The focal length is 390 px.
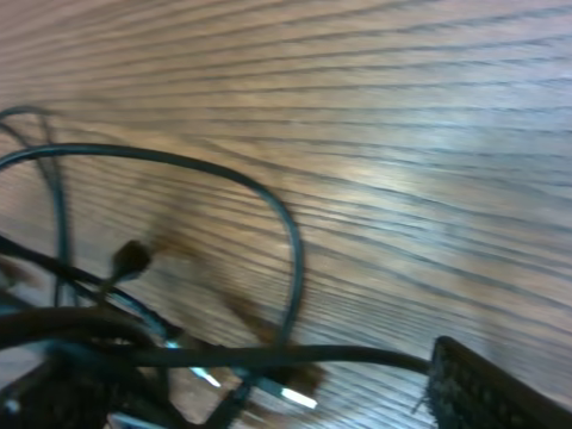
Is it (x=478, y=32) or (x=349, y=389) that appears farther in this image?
(x=349, y=389)

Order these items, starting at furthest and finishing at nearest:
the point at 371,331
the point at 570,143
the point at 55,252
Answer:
the point at 55,252 → the point at 371,331 → the point at 570,143

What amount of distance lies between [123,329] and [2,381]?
0.275 m

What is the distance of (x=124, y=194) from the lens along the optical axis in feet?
0.716

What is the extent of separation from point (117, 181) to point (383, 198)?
0.494 ft

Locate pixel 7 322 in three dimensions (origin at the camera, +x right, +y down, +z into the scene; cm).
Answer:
(-5.0, 2.0, 6.9)

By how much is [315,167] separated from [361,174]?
0.068ft

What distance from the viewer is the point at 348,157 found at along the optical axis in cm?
16.2

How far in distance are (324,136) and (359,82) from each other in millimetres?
26

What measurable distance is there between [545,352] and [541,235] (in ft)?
0.134

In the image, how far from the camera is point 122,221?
220mm

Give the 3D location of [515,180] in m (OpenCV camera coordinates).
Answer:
(0.081, -0.012, 0.137)

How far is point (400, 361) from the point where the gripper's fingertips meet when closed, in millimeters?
82

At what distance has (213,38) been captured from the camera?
0.187 meters

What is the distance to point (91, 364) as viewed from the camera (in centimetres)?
7.8

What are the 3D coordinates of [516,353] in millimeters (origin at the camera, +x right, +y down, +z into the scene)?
(83, 50, 139)

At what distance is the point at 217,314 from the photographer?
19.4 centimetres

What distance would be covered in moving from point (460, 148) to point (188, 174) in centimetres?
12.7

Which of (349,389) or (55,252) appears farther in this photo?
(55,252)

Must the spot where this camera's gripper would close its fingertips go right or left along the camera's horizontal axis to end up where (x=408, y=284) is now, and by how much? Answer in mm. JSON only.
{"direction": "right", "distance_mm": 50}

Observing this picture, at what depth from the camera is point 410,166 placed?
15.2cm

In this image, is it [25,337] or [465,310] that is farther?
[465,310]

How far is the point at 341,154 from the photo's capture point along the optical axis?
16.3 centimetres

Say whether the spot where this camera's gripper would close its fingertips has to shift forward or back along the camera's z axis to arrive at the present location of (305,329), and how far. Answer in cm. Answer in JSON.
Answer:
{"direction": "forward", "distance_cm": 7.9}

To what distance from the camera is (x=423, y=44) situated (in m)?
0.147

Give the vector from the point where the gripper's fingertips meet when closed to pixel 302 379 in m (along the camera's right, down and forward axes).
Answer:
(0.009, 0.041, 0.081)

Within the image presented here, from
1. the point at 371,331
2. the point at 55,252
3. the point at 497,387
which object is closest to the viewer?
the point at 497,387
